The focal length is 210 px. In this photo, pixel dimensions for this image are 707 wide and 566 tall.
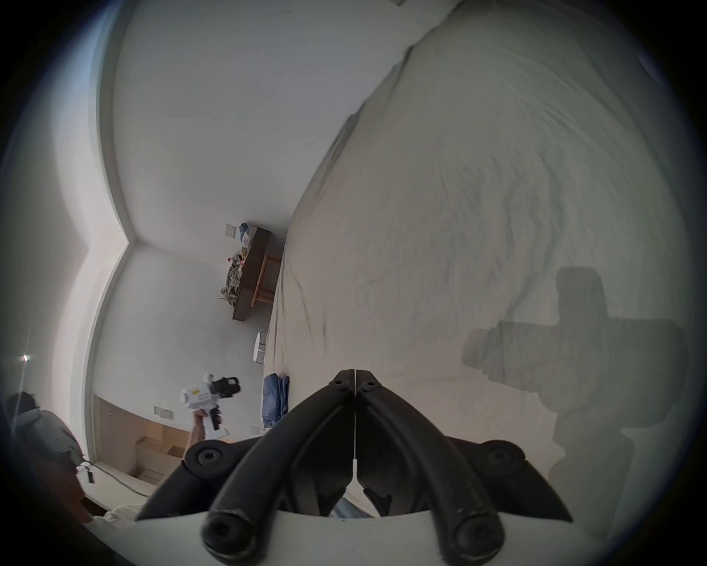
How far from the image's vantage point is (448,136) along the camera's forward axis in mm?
295

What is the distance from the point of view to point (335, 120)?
100.2 centimetres

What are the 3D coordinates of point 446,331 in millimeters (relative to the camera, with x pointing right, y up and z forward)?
(112, -57, 231)

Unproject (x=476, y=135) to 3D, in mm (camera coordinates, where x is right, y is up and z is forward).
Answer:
(195, 234, 240)

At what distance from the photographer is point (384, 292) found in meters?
0.354

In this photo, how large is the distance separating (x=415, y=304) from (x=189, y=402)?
2.423 ft

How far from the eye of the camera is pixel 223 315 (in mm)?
2148

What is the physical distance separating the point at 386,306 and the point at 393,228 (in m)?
0.148

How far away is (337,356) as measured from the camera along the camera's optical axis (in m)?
0.427

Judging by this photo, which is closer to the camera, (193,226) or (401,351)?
(401,351)

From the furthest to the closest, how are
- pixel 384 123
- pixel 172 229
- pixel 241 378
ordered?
pixel 241 378, pixel 172 229, pixel 384 123

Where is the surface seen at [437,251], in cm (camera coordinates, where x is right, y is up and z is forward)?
(11.7, 4.5, 27.6)

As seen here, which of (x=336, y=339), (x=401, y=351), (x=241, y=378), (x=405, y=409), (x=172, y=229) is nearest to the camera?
(x=405, y=409)

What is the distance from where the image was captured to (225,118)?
0.870 m

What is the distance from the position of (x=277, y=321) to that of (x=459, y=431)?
1002mm

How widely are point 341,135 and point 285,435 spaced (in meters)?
1.299

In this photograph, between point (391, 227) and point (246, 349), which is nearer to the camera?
point (391, 227)

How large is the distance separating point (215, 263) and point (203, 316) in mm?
655

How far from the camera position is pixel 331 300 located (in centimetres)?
52.4

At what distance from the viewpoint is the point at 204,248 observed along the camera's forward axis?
1.945 meters

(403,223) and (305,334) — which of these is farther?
(305,334)

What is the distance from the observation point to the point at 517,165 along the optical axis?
0.589 ft

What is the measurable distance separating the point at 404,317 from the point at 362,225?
0.274 meters
